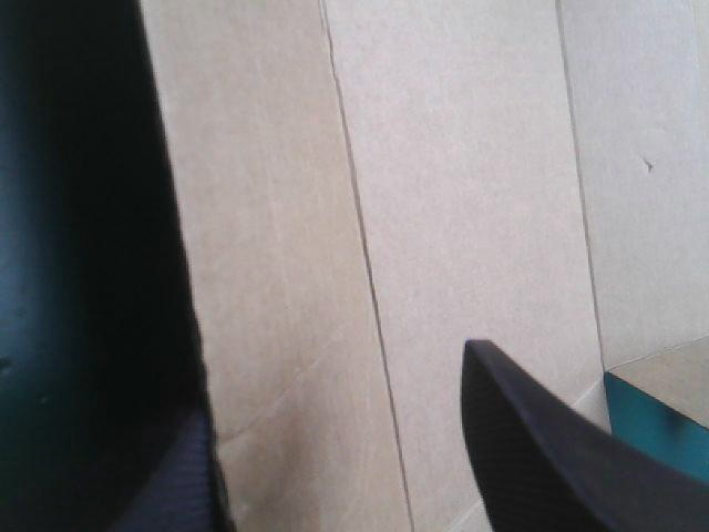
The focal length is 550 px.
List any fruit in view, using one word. None
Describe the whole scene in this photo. This is a close-up view of pale brown cardboard-like panels with dark lines running between them. A dark area fills the left side, and blurry dark gripper fingers reach in from the bottom. A teal surface with a brown top shows at the lower right.
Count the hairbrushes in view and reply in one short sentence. There are no hairbrushes in view.
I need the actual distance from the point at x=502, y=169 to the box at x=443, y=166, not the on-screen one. It comes to 4.7 cm.
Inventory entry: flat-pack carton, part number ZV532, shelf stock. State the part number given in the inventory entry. Part number ZV532
